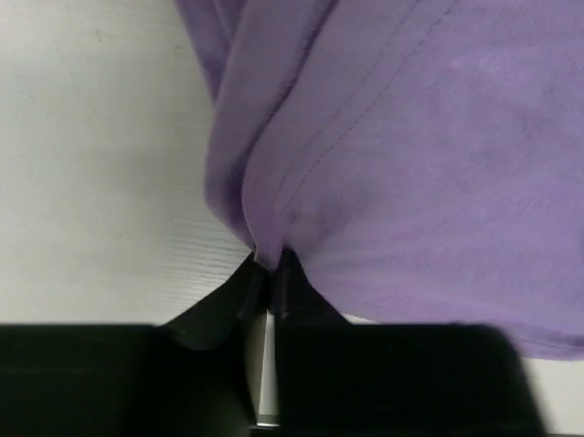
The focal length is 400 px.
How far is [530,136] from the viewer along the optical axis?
0.361 feet

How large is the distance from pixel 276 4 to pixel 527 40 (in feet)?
0.192

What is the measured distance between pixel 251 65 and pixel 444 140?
5.6 centimetres

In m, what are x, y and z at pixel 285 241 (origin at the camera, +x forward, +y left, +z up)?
(0.139, 0.002, -0.008)

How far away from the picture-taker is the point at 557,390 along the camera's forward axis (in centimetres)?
23.9

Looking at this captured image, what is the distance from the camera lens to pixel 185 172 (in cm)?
12.0

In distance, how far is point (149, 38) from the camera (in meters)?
0.092

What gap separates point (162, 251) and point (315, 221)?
5.8cm

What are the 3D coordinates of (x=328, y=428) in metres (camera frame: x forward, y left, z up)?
(0.030, -0.003, -0.015)

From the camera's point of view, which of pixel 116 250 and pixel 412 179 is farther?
pixel 116 250

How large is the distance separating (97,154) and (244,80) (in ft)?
0.168

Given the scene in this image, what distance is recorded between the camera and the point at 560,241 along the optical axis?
14.1 centimetres

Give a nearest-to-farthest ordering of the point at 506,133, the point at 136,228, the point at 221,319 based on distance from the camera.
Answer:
the point at 221,319
the point at 506,133
the point at 136,228

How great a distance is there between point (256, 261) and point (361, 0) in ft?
0.258

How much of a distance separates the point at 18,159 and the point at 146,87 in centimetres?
5.0

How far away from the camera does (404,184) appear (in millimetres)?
121

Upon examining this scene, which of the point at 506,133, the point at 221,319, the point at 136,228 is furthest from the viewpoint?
the point at 136,228

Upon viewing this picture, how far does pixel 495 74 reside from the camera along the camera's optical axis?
98 millimetres

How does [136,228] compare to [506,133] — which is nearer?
[506,133]

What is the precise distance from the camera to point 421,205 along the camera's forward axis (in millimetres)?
127

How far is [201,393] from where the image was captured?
0.167ft

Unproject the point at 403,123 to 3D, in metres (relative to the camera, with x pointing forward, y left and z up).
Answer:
(0.108, -0.030, 0.026)

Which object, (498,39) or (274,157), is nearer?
(498,39)
